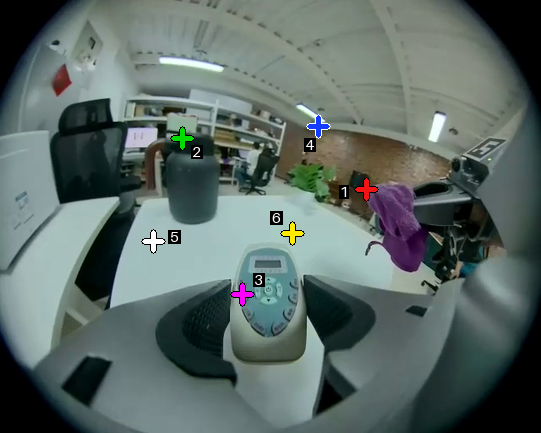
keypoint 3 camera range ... 8.1 centimetres.
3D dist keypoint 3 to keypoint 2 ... 31.0 centimetres.
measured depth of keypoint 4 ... 395.7 centimetres.
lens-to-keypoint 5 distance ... 21.7 centimetres.
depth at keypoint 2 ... 22.0 centimetres.
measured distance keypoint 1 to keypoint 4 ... 278.3 centimetres.
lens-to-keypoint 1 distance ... 323.5 centimetres.
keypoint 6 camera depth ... 37.3 centimetres.
